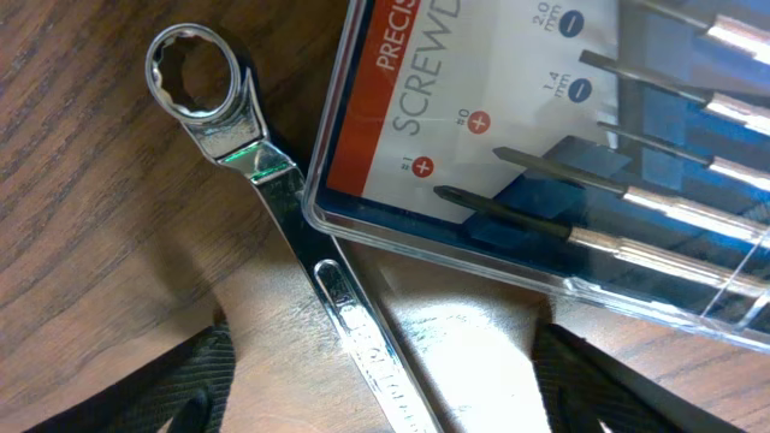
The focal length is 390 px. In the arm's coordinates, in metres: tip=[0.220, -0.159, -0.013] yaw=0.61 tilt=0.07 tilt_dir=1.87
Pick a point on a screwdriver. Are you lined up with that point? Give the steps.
Screwdriver: at (682, 209)
Where the gripper would land: (380, 351)
Offset right in the image ≈ 0.063 m
Offset up in the image ≈ 0.039 m
Image right, in the arm's axes = (cos(yaw), sin(yaw)) = (cos(0.61), sin(0.61)) = (0.820, 0.573)
Image up, in the arm's axes = (-sin(yaw), cos(yaw)) = (-0.573, 0.820)
Move = offset right · image right + offset up · image up = 0.063 · (0.820, 0.573) + 0.039 · (-0.573, 0.820) = (0.029, 0.068) m
Target = tip + move = (0.220, -0.159) + (0.029, 0.068) = (0.249, -0.091) m
Distance to move = √(0.029² + 0.068²) = 0.074 m
Lined up (within 0.02 m)? 0.074 ≥ 0.02, so no
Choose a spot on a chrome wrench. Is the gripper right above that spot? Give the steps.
Chrome wrench: at (229, 131)
Where the gripper would land: (380, 351)
Offset right in the image ≈ -0.028 m
Offset up in the image ≈ 0.055 m
Image right, in the arm's axes = (cos(yaw), sin(yaw)) = (cos(0.61), sin(0.61)) = (0.820, 0.573)
Image up, in the arm's axes = (-sin(yaw), cos(yaw)) = (-0.573, 0.820)
Move = offset right · image right + offset up · image up = -0.028 · (0.820, 0.573) + 0.055 · (-0.573, 0.820) = (-0.054, 0.029) m
Target = tip + move = (0.220, -0.159) + (-0.054, 0.029) = (0.166, -0.130) m
Distance to move = √((-0.054)² + 0.029²) = 0.061 m
Lined up (within 0.02 m)? 0.061 ≥ 0.02, so no
